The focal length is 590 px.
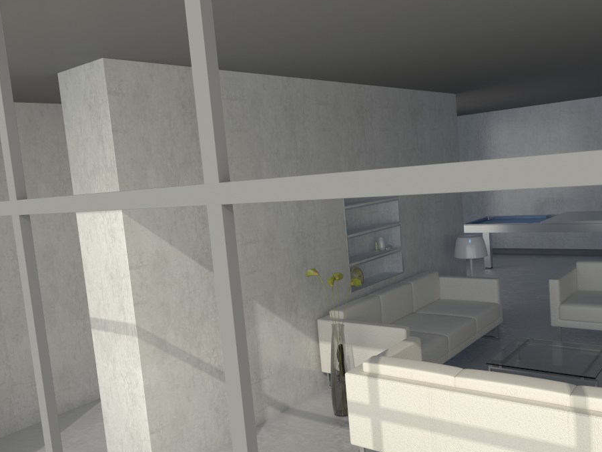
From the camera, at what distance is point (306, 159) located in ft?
15.4

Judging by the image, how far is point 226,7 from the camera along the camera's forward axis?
2.54 m

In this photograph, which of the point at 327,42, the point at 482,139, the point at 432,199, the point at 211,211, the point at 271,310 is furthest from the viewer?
the point at 482,139

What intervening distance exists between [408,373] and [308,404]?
4.90 ft

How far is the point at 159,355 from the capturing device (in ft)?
11.7

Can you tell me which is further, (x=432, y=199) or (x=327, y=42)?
(x=432, y=199)

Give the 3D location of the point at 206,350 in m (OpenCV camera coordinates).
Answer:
(-0.62, 0.82, 3.86)

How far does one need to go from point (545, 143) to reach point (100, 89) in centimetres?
824

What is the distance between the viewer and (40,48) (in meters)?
2.96

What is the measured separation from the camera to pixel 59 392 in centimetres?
479

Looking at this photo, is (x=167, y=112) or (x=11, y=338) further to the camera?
(x=11, y=338)

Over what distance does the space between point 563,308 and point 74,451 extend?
4214 millimetres

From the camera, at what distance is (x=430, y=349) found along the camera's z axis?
177 inches

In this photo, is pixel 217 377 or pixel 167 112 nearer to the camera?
pixel 167 112

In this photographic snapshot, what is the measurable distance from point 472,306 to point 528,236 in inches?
204

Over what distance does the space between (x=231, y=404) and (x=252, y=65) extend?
293 centimetres

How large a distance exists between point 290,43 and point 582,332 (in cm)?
413

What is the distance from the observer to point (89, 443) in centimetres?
417

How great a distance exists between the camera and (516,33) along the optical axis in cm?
367

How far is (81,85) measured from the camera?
347cm

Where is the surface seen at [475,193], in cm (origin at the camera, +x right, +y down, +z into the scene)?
(312, -57, 1061)

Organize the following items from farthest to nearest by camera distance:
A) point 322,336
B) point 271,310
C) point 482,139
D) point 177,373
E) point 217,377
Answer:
point 482,139
point 322,336
point 271,310
point 217,377
point 177,373

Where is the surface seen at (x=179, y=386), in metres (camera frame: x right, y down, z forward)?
(-0.76, 1.00, 3.68)
